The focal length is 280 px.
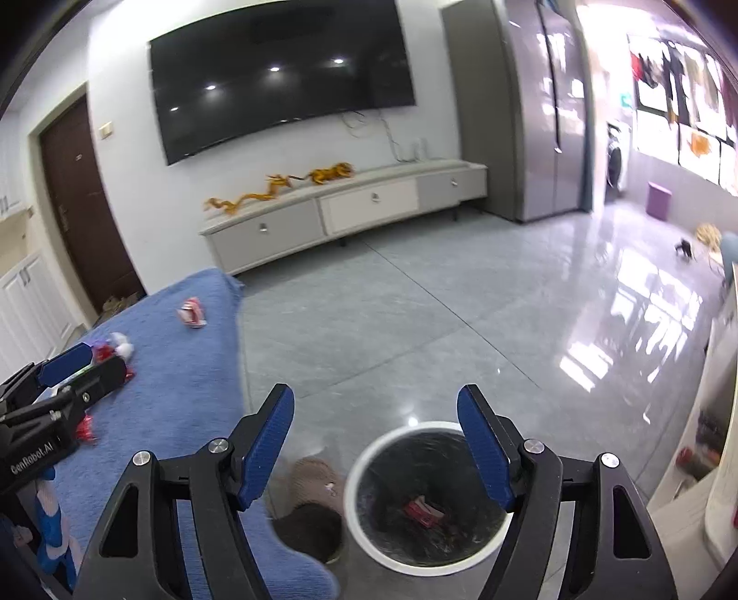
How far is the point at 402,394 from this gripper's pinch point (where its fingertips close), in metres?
0.70

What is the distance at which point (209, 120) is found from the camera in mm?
1057

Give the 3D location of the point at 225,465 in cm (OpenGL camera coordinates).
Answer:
(-4.5, -4.5, -6.8)

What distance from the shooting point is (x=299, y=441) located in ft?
2.33

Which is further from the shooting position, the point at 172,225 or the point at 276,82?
the point at 172,225

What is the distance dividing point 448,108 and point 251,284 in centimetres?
181.8

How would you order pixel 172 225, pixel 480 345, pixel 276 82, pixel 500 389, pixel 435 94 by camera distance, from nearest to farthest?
pixel 500 389
pixel 480 345
pixel 276 82
pixel 172 225
pixel 435 94

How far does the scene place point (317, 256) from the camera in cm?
164.9

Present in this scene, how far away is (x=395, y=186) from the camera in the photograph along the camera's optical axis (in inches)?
59.85

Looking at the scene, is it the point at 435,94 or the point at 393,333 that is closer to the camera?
the point at 393,333

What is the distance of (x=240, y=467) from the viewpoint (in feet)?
0.22

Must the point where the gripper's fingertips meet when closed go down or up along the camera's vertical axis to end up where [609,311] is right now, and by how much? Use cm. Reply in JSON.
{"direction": "up", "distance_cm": 4.9}

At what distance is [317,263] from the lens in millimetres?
1573

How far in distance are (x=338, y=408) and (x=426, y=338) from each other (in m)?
0.39

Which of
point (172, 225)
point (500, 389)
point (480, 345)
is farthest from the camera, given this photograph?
point (172, 225)

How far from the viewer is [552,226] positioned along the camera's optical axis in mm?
1637

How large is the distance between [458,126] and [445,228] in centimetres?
87.1

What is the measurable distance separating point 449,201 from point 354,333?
1190 millimetres

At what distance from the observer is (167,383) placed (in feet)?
0.93

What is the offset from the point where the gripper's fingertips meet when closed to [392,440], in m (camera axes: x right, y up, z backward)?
(0.025, -0.159, -0.286)

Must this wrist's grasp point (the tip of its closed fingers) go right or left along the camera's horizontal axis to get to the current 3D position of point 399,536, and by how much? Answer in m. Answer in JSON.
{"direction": "right", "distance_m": 0.042}

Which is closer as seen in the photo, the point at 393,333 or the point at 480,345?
the point at 480,345

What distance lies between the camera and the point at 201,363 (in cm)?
30.6

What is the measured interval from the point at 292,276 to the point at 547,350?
1.27 meters

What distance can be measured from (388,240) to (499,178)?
898 millimetres

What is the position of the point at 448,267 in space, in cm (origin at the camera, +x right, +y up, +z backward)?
(35.4, 23.1, -134.0)

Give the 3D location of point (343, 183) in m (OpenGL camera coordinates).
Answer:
(-0.171, 0.703, -1.413)
